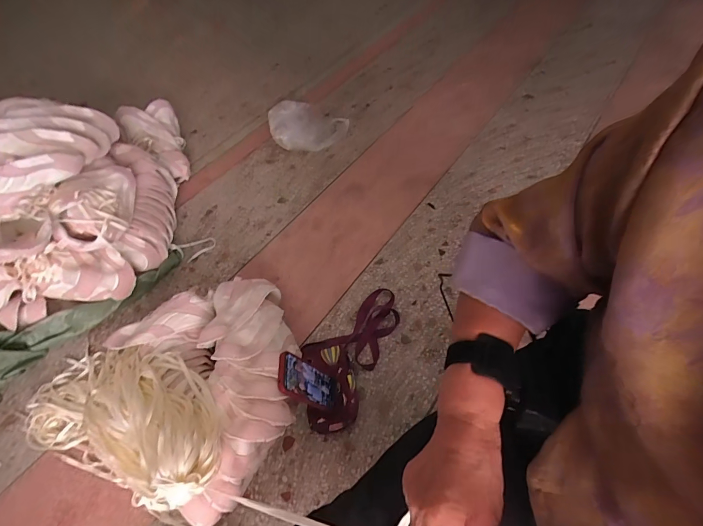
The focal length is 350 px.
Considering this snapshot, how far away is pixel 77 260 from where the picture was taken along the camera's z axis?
2.688ft

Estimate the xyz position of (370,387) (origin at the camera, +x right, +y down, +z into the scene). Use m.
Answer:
(0.043, 0.276, 0.782)

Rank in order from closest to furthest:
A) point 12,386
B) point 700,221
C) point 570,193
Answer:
point 700,221 → point 570,193 → point 12,386

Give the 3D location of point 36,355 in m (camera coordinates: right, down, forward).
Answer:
(-0.752, 0.220, 0.838)

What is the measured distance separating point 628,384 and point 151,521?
826 millimetres

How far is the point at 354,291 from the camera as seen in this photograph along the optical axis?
93.3 cm

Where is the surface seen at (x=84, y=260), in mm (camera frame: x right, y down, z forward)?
(-630, -5, 828)

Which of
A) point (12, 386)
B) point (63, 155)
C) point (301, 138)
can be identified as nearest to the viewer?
point (63, 155)

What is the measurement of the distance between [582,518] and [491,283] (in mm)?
198

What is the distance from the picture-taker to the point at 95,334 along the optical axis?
89.0cm

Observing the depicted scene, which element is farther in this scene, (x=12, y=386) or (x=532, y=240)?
(x=12, y=386)

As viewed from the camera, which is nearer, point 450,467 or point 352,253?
point 450,467

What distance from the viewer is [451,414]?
0.288m

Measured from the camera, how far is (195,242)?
3.521ft

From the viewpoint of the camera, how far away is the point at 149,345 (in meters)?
0.719

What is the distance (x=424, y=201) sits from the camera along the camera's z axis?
1109mm

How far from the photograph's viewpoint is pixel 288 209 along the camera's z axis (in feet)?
3.725

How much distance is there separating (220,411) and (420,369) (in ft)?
1.404

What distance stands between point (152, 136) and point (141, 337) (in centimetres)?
76.1

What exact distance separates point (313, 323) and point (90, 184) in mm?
622

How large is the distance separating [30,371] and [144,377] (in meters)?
0.428

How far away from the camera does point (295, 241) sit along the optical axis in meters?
1.026

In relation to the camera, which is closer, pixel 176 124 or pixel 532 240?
pixel 532 240
